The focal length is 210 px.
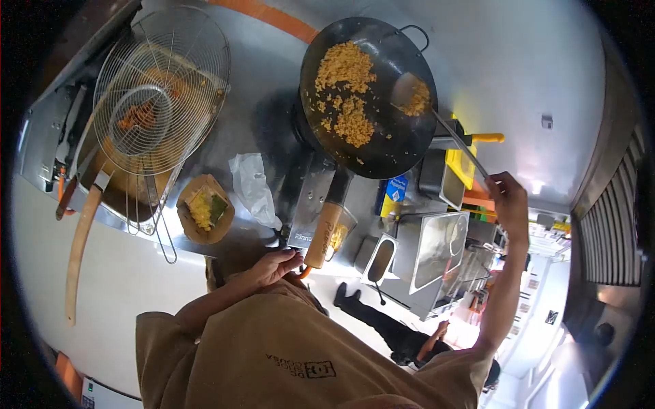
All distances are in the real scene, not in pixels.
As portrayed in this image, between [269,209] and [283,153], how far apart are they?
0.191 m

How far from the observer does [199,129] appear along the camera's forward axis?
27.9 cm

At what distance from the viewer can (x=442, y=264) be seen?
1019 mm

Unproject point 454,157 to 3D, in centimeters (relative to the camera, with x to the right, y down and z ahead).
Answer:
(51.9, -20.9, 76.4)

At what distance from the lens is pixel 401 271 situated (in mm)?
873

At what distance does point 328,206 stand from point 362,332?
1257 mm

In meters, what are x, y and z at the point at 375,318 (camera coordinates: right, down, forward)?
(0.356, 0.925, 1.530)

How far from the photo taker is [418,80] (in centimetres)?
36.8

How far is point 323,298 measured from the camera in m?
1.874

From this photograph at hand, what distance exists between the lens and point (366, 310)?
1642mm

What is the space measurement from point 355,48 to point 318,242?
1.493 ft

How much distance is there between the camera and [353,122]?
48.3 cm

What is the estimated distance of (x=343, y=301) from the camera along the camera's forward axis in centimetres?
175.4

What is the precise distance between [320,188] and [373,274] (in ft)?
1.215

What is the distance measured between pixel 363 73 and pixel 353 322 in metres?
1.607

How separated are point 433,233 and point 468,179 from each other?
335 mm

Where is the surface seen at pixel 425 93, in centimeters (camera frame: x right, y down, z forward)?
(20.5, -25.0, 37.7)

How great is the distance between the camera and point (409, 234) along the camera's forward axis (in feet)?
2.769
